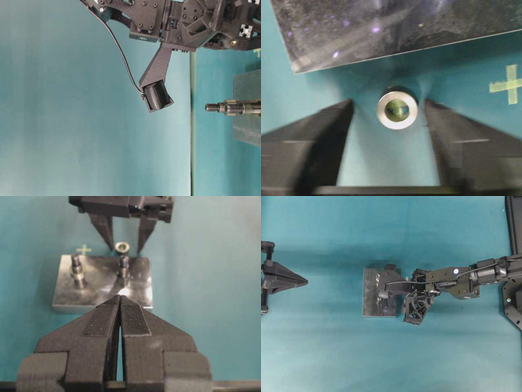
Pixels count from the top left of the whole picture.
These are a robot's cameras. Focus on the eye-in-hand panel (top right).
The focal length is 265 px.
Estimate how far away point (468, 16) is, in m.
0.120
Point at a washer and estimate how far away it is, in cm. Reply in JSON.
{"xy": [396, 110], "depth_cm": 16.7}
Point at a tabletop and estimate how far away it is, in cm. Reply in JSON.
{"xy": [383, 163], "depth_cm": 18.4}
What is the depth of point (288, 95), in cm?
17.0
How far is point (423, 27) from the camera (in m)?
0.123
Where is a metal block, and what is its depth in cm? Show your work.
Position in the image: (383, 28)
Opposite edges: (282, 36), (486, 36)
Size in the image = 486 − 282 = 204 px
Physical size ≈ 9.8 cm
Depth = focal length × physical size ÷ size in the image = 265 × 9.8 ÷ 204 = 12.7 cm
